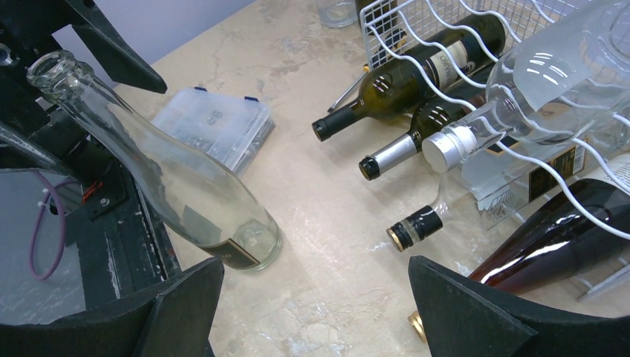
**Question:** The arm must reach the wine bottle located at 394,89, starting from the dark bottle located at 559,245; which direction across the image is that, left or right?
**Answer:** Left

**Question:** Someone ordered these by distance from the lens, farthest first: the wine bottle located at 394,89, then the dark bottle located at 559,245. Is that wrong or correct?
**Answer:** Correct

**Question:** In which direction, right or left, would the dark bottle located at 559,245 travel across the frame if it were taken away from the middle?
**Answer:** Right

**Question:** Towing the dark bottle located at 559,245 and the wine bottle located at 394,89 away from the lens together, is the wine bottle located at 394,89 the trailing one?
**Answer:** No

**Question:** In pixel coordinates with the origin at the top-left and y increasing downward, which has the larger y value: the wine bottle located at 394,89 or the dark bottle located at 559,245?
**Answer:** The dark bottle

